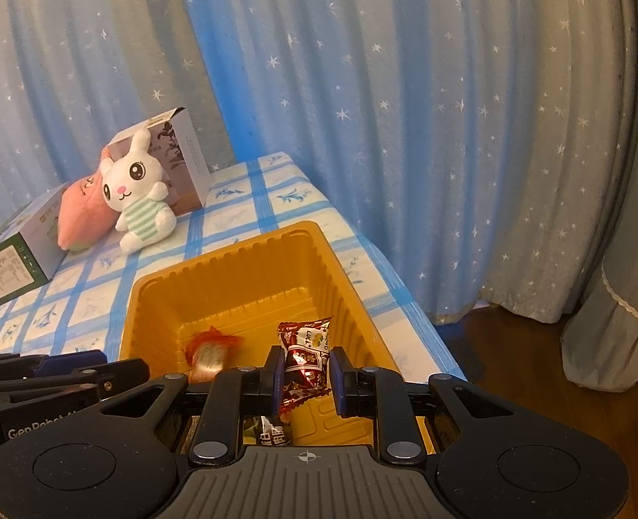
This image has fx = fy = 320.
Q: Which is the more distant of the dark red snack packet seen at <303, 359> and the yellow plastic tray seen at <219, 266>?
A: The yellow plastic tray
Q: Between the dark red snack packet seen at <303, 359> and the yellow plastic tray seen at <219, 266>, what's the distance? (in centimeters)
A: 23.4 centimeters
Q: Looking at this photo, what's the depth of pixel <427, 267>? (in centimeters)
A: 98.3 centimeters
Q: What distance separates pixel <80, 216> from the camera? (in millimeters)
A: 516 millimeters
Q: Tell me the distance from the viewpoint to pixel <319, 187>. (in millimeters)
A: 805 millimeters
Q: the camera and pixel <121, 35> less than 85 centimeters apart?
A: Yep
